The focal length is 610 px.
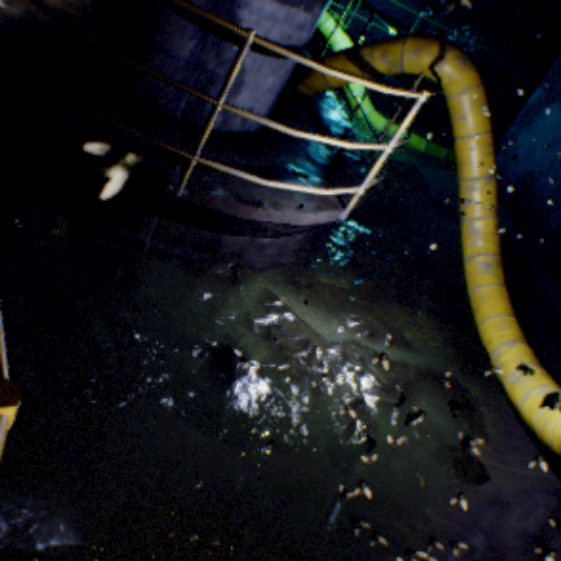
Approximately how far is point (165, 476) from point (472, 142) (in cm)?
527

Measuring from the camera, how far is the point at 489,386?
256 inches

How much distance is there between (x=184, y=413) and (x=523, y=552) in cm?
247

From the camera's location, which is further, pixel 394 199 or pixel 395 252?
pixel 394 199

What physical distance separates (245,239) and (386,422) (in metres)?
2.04

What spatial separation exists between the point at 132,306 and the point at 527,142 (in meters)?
7.97

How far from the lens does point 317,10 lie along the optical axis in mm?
6049

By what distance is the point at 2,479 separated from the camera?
319 centimetres

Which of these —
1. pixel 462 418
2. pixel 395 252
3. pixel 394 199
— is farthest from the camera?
pixel 394 199

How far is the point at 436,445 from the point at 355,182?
3006 millimetres

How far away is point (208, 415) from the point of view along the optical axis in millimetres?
4297

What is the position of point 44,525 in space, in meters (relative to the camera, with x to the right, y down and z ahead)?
(-1.29, 1.34, 3.12)

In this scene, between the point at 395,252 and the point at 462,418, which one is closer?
the point at 462,418

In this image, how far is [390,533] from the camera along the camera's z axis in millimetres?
4215

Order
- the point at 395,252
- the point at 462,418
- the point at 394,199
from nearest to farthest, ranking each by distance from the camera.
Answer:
1. the point at 462,418
2. the point at 395,252
3. the point at 394,199

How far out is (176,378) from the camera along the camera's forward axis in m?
4.40

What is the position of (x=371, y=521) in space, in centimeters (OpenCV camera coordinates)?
(59, 166, 422)

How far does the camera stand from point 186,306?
201 inches

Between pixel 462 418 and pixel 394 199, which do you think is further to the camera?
pixel 394 199

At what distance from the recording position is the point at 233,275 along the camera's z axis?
219 inches

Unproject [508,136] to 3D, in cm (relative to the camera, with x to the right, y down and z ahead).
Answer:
(367, -236, 1096)

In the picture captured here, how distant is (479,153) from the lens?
23.9 ft

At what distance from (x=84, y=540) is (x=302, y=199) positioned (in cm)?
364
